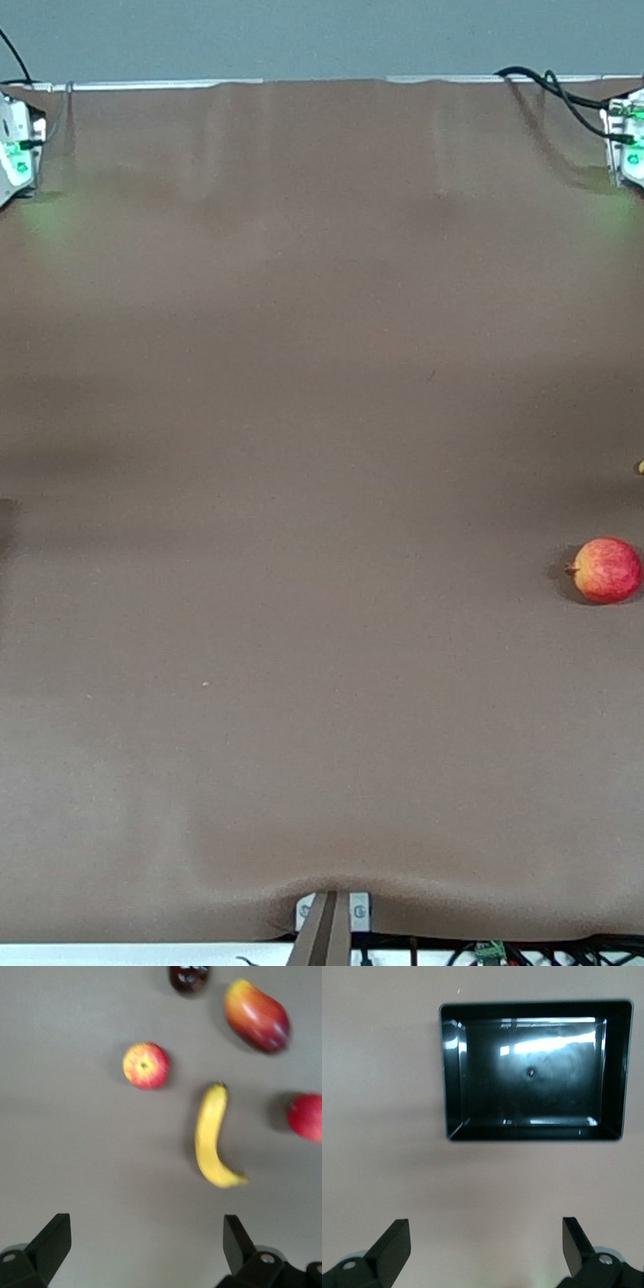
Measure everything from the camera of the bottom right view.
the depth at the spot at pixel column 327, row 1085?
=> 60.8 cm
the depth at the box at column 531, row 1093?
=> 55.1 cm
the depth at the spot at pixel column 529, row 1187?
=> 59.7 cm
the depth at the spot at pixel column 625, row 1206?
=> 57.5 cm
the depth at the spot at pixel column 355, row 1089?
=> 60.1 cm
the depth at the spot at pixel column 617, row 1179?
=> 56.4 cm
